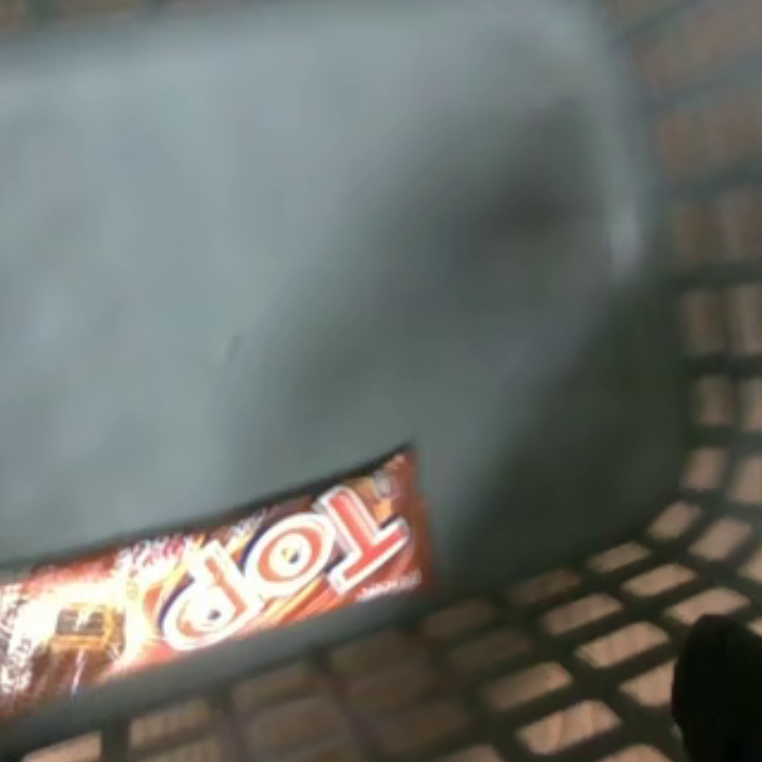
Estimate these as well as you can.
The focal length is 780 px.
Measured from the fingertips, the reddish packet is nineteen centimetres away.
